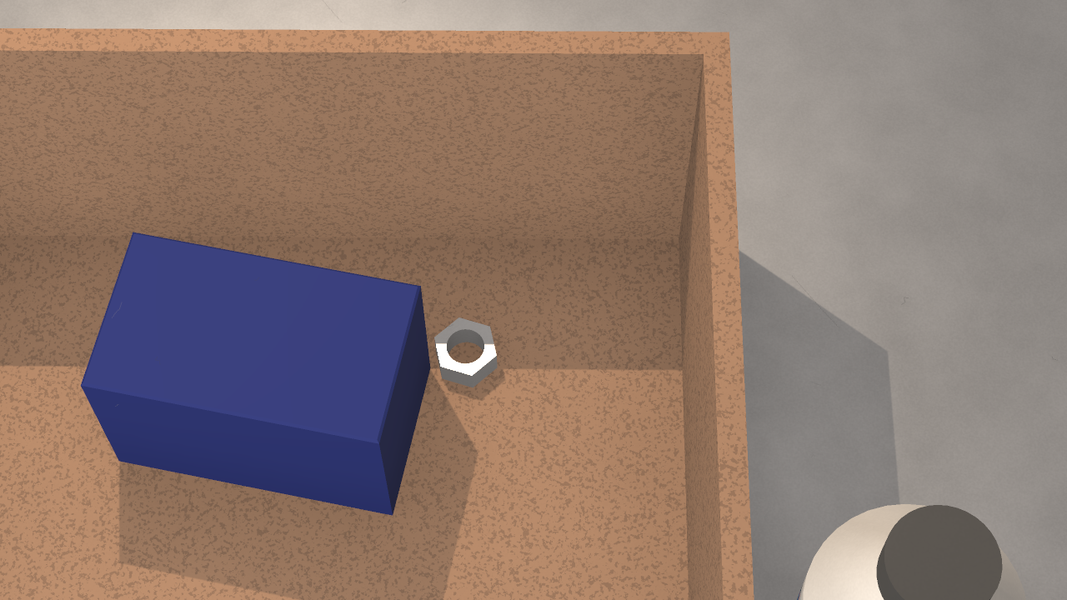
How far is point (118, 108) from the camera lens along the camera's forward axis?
62.2 centimetres

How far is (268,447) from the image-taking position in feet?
2.025

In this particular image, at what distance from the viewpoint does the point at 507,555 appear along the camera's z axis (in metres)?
0.645

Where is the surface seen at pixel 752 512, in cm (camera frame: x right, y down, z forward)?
(7.2, 7.0, 65.5)

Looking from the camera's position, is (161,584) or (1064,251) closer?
(161,584)

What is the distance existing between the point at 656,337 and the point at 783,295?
0.159 feet

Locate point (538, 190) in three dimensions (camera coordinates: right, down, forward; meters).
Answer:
(0.002, -0.037, 0.666)

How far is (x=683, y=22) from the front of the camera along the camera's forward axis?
2.433ft

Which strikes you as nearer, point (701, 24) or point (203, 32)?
point (203, 32)

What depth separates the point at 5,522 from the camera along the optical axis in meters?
0.650

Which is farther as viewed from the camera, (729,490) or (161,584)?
(161,584)

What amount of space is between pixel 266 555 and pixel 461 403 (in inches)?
3.25

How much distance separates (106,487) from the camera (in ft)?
2.151

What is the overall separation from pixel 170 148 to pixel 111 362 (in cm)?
7.9

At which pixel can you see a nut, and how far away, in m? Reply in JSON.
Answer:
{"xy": [466, 335], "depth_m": 0.674}

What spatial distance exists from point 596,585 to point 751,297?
0.119m

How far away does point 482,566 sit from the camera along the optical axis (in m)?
0.643

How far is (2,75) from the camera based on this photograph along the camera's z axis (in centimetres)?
60.6
